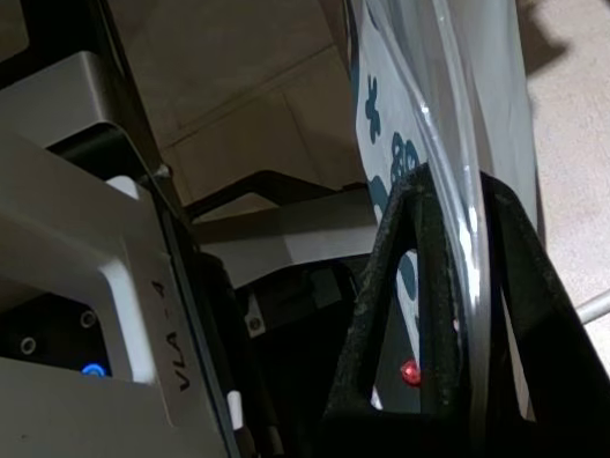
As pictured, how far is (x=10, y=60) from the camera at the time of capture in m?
0.489

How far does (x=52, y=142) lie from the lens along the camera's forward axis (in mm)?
449

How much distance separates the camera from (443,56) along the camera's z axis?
11.7 centimetres

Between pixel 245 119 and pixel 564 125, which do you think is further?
pixel 245 119

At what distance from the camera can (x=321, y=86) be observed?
3.843ft

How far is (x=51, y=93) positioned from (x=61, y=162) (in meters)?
0.119

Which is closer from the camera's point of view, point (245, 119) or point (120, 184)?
point (120, 184)

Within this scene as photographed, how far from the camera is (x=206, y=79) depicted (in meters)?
1.262

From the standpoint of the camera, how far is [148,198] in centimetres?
44.0

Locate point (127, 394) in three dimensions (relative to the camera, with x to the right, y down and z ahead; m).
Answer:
(-0.073, 0.068, 0.326)

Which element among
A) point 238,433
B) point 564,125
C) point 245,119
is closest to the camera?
point 564,125

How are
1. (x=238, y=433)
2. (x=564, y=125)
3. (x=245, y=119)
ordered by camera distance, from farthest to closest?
(x=245, y=119)
(x=238, y=433)
(x=564, y=125)

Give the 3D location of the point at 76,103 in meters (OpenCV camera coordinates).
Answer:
(-0.131, -0.074, 0.451)

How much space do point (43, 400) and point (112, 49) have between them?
0.281 meters

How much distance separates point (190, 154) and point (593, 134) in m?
1.037

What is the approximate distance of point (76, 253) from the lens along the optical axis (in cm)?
34.8

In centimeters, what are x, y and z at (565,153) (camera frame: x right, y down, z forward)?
(8.8, -2.6, 24.6)

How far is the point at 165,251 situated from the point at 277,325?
43.4 centimetres

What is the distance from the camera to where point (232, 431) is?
15.46 inches

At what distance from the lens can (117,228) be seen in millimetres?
385

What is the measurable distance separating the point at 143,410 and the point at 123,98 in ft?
0.686

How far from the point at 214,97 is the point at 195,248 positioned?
0.811m
